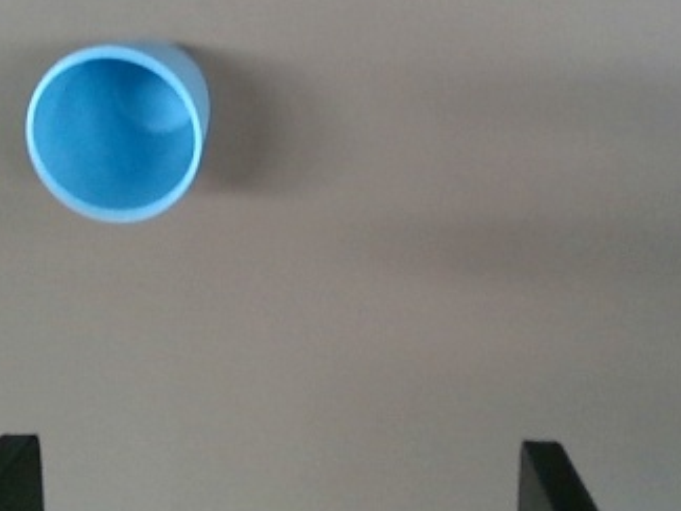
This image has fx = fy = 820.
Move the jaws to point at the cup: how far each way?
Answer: 11.1 centimetres to the left, 5.1 centimetres up
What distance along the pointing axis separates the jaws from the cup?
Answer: approximately 30.1 centimetres
